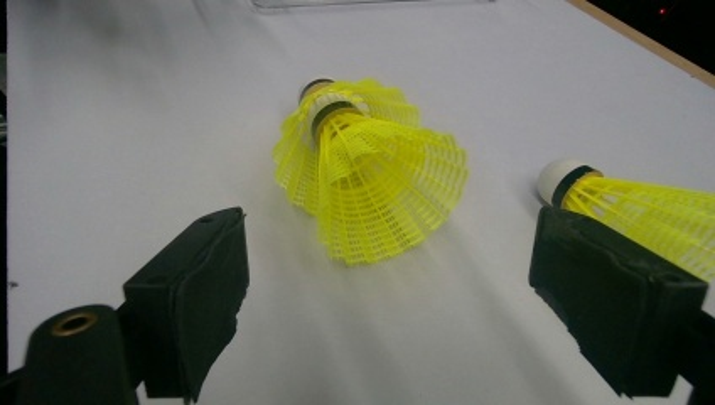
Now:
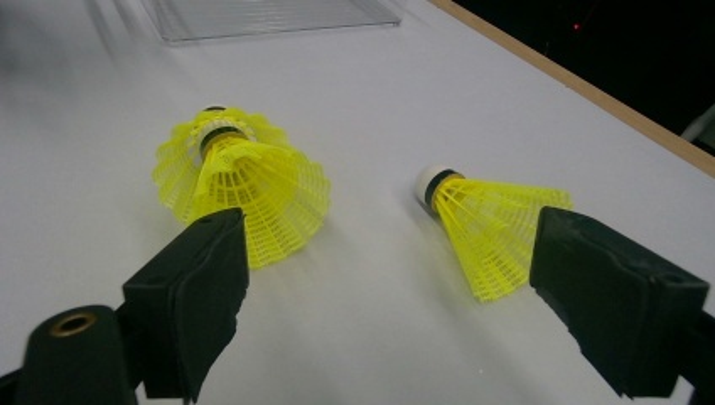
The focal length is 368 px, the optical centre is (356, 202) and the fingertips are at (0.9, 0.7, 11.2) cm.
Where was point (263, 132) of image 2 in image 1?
[384, 109]
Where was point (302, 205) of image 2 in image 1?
[424, 195]
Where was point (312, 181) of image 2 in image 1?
[443, 169]
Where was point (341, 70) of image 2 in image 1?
[440, 46]
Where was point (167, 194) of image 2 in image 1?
[282, 174]
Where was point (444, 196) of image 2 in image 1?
[581, 196]
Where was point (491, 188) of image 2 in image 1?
[645, 190]
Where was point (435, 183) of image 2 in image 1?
[570, 180]
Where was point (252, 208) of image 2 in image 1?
[364, 194]
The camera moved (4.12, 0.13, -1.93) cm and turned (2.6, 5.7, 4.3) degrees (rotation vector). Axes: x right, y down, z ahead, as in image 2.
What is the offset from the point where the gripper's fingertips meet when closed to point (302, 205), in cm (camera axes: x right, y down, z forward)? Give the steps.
In image 1: (424, 195)
Lens distortion: small
Corrected for the turn = (424, 195) rotated by (-2.6, -5.7, -4.3) degrees = (387, 208)
Disparity in x = 387 - 302 = 85 px
Pixels from centre = 387 - 356 = 31 px
Depth = (focal length * move right - pixels from centre * move ahead) / disparity = (368 * 4.12 - 31 * (-1.93)) / 85 = (1516.16 - (-59.83)) / 85 = 1575.99 / 85 = 18.5 cm
Right of the camera = (x - centre x) * depth / focal length = (302 - 356) * 18.5 / 368 = -2.7 cm
Down from the camera = (y - centre y) * depth / focal length = (205 - 202) * 18.5 / 368 = 0.2 cm
From the fingertips = (right, down, depth) - fingertips = (-2.7, 0.2, 18.5) - (0.9, 0.7, 11.2) = (-3.6, -0.5, 7.3) cm
If I closed now, would that point be between the fingertips? no
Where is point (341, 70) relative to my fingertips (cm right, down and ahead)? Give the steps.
In image 1: (440, 46)
Lens distortion: small
Corrected for the turn = (440, 46) rotated by (-2.6, -5.7, -4.3) degrees = (390, 63)
Disparity in x = 390 - 341 = 49 px
Pixels from centre = 390 - 356 = 34 px
Depth = (focal length * move right - pixels from centre * move ahead) / disparity = (368 * 4.12 - 34 * (-1.93)) / 49 = (1516.16 - (-65.62)) / 49 = 1581.78 / 49 = 32.3 cm
Right of the camera = (x - centre x) * depth / focal length = (341 - 356) * 32.3 / 368 = -1.3 cm
Down from the camera = (y - centre y) * depth / focal length = (70 - 202) * 32.3 / 368 = -11.6 cm
From the fingertips = (right, down, depth) - fingertips = (-1.3, -11.6, 32.3) - (0.9, 0.7, 11.2) = (-2.2, -12.3, 21.1) cm
If I closed now, would that point be between the fingertips? no
